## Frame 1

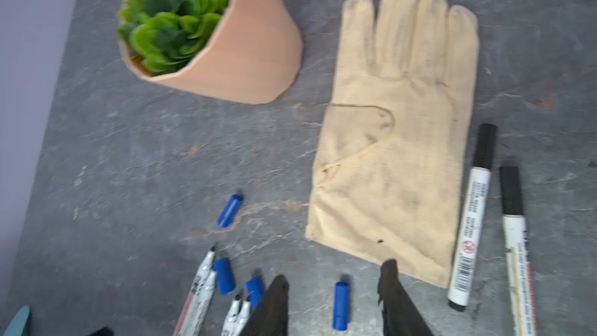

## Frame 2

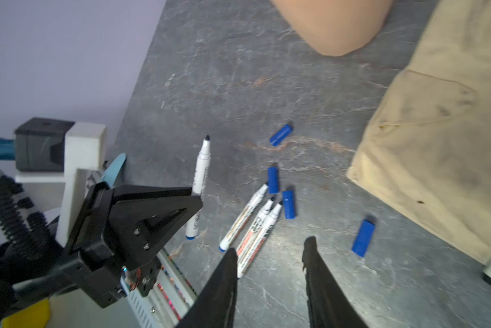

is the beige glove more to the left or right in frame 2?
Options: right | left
right
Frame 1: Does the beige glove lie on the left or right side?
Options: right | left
right
